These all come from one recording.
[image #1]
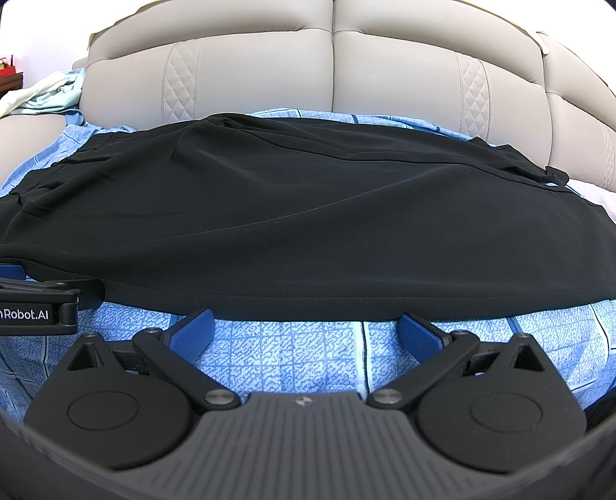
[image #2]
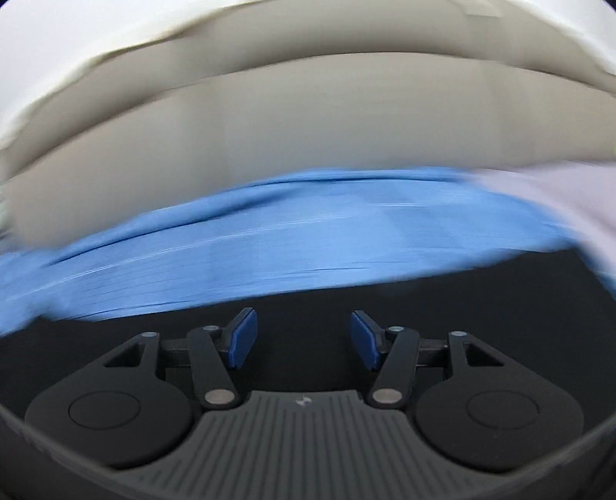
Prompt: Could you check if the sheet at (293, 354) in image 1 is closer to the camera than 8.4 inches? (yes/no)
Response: Yes

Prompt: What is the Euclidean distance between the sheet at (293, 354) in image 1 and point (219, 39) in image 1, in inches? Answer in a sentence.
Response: The distance is about 25.9 inches.

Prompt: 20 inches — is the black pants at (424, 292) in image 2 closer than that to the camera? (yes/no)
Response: Yes

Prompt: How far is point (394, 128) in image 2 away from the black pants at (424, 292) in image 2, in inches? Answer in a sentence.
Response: They're about 13.1 inches apart.

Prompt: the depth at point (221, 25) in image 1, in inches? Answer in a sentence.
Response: The depth is 19.6 inches.

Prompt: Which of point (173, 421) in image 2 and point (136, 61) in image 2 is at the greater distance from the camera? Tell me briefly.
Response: Farther: point (136, 61) in image 2

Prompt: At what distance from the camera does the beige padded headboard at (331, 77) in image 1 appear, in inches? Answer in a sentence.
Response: Its depth is about 21.2 inches.

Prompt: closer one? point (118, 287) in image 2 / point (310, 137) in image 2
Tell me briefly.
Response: Going with point (118, 287) in image 2.

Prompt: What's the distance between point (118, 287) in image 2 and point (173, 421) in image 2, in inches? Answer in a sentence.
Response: I'd say 12.5 inches.

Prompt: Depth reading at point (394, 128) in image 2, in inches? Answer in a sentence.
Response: Point (394, 128) in image 2 sits about 17.5 inches away.

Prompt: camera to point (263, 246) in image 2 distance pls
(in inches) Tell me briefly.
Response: 12.6 inches or so.

